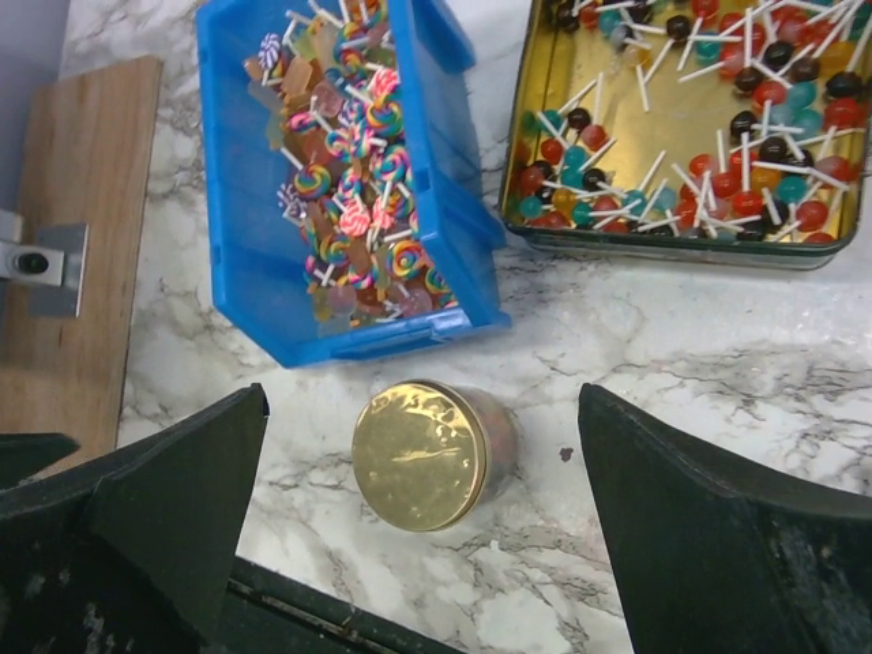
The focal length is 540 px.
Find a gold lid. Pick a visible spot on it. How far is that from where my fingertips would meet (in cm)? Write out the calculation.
Where the fingertips would meet: pixel (419, 401), depth ≈ 14.9 cm
Gold lid: pixel (418, 455), depth ≈ 29.5 cm
Forward = object depth - fingertip depth = 29.5 - 14.9 = 14.6 cm
Right of the fingertips ≈ -0.6 cm
Down from the fingertips ≈ 4.9 cm
Total distance = sqrt(forward^2 + right^2 + down^2) = sqrt(14.6^2 + (-0.6)^2 + 4.9^2) = 15.4 cm
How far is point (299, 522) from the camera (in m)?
0.41
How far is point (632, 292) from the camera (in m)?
0.32
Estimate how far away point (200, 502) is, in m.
0.11
